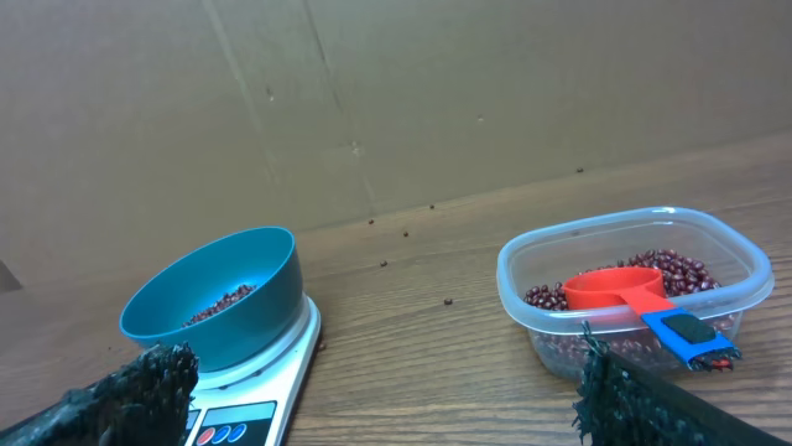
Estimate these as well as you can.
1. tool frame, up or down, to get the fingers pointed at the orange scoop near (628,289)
down
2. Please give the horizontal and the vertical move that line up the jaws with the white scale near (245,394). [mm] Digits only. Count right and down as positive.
[-125, 201]
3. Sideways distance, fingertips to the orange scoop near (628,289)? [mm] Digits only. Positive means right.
148
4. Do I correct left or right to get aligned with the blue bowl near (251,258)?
left
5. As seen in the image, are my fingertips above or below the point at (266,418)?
above
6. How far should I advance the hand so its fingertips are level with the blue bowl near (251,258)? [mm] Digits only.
323
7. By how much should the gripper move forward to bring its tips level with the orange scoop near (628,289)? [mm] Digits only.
142
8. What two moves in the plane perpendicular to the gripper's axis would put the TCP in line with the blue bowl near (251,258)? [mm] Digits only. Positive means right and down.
[-162, 156]
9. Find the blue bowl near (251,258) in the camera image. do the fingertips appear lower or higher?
lower
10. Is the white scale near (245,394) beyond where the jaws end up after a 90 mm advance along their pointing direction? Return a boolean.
true
